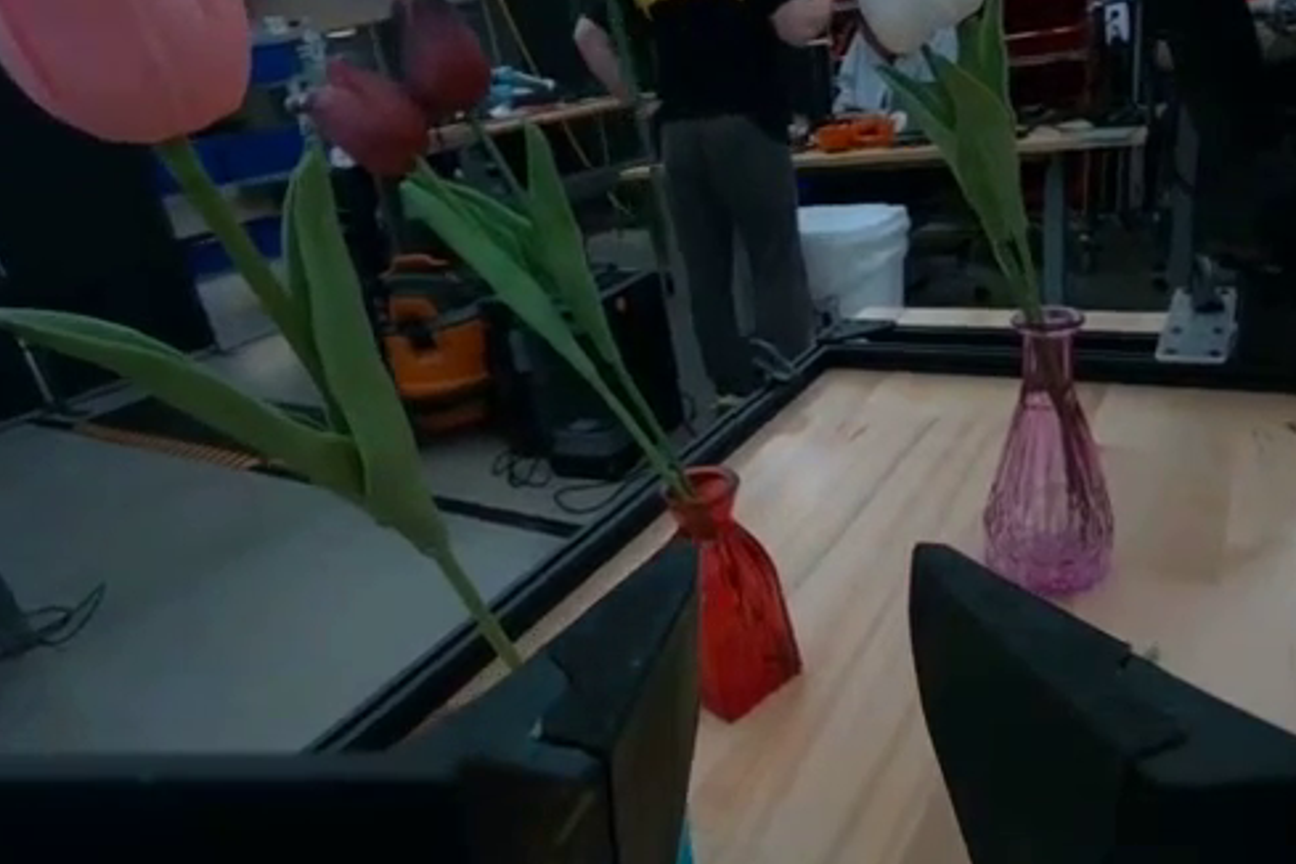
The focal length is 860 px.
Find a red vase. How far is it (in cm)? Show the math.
Pixel: (748, 645)
Endpoints: (714, 468), (755, 703)
Size in pixels = sqrt((755 - 714)^2 + (703 - 468)^2) = 239 px
Real size ≈ 11.5 cm
Depth = focal length * real size / size in pixels = 860 * 11.5 / 239 = 41.4 cm
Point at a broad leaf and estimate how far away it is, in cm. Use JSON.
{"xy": [83, 337], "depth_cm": 15.1}
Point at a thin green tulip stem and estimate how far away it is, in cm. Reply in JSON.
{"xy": [443, 555], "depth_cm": 20.7}
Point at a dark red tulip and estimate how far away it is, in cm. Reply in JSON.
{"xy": [367, 115], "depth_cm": 31.4}
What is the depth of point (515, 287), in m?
0.357
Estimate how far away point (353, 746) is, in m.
0.408
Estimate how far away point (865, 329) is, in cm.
84.3
